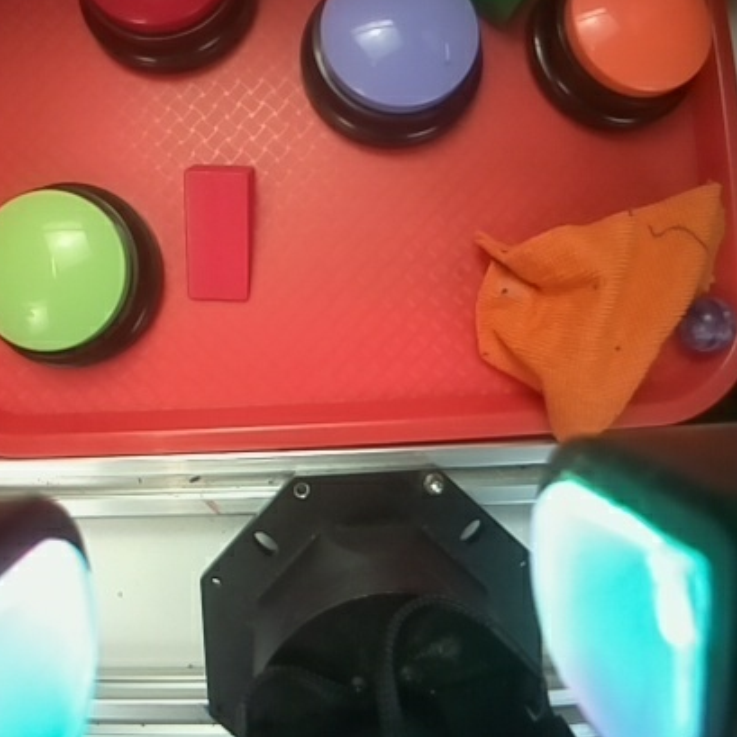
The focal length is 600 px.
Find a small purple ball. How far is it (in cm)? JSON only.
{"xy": [709, 325], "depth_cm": 27.9}
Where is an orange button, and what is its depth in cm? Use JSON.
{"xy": [636, 31], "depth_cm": 26.2}
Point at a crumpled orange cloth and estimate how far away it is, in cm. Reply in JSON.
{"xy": [600, 307], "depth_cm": 24.2}
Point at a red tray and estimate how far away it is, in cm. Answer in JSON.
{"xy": [316, 386], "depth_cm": 29.3}
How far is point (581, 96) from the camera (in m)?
0.282
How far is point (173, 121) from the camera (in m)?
0.295
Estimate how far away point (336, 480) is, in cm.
27.4
